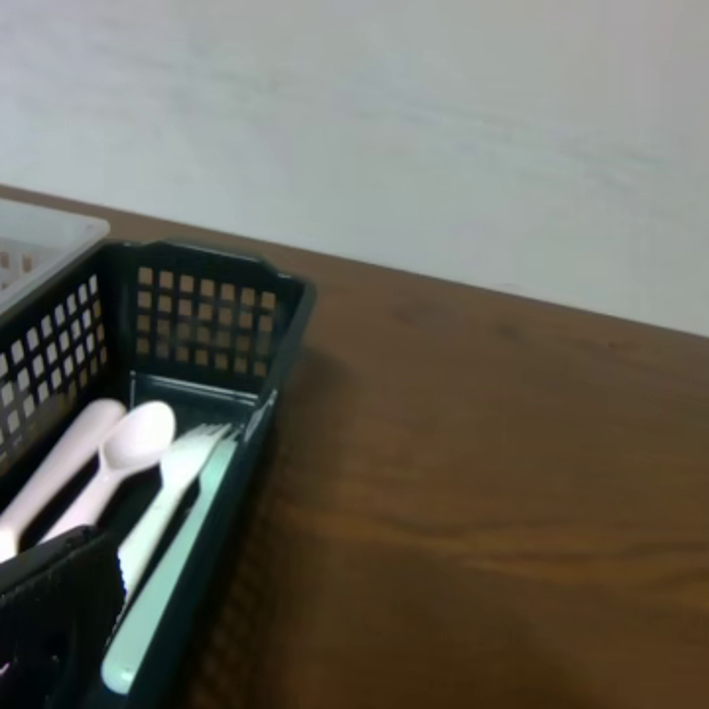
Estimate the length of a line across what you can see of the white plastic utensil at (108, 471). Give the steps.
Real size ≈ 8.4 cm
Edges: (41, 539), (170, 410)
Apparent size = √((170 − 41)² + (539 − 410)²) = 182 px
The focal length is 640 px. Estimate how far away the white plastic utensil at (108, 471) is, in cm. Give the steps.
Distance = focal length × real size ÷ apparent size = 640 × 8.4 ÷ 182 = 29.5 cm
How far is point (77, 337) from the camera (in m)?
0.334
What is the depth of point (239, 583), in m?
0.284
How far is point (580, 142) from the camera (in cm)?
54.9
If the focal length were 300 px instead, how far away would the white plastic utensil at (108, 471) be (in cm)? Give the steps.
Distance = focal length × real size ÷ apparent size = 300 × 8.4 ÷ 182 = 13.8 cm
